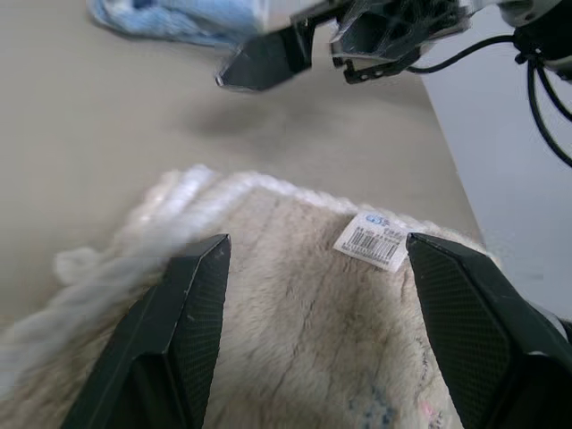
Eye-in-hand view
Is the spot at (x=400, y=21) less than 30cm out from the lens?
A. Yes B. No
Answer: A. Yes
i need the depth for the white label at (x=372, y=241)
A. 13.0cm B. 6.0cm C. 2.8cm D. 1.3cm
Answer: A. 13.0cm
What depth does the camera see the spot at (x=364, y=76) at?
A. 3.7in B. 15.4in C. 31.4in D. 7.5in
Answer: D. 7.5in
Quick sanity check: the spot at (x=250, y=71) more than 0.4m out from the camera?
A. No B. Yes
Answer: A. No
